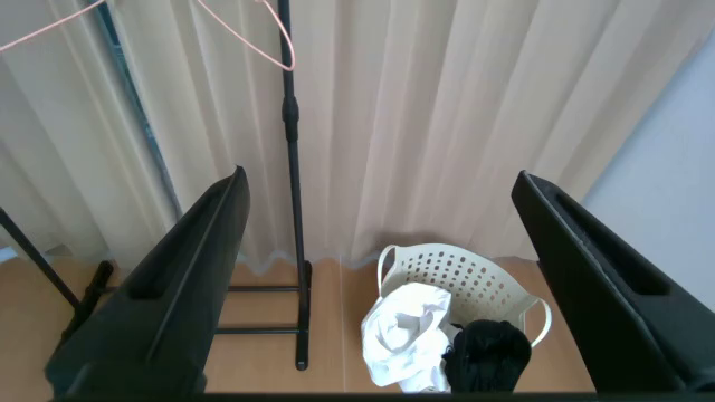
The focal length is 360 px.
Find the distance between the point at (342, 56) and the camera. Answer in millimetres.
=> 911
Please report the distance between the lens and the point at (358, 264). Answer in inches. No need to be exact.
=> 58
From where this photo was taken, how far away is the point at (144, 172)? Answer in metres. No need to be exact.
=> 1.04
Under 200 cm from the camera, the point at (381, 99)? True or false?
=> true
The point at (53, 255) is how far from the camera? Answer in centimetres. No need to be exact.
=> 139
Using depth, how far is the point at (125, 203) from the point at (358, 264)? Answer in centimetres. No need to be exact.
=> 85
